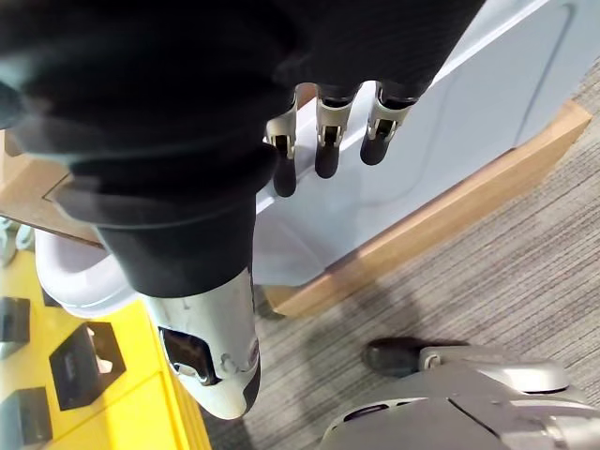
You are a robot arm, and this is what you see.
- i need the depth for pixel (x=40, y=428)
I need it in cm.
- 51.6 cm
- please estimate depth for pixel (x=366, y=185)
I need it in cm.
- 25.6 cm
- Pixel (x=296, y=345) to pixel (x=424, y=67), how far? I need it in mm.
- 629 mm
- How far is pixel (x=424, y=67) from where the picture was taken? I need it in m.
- 0.067 m
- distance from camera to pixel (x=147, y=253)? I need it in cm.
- 6.2 cm
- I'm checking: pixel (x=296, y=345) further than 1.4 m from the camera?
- No
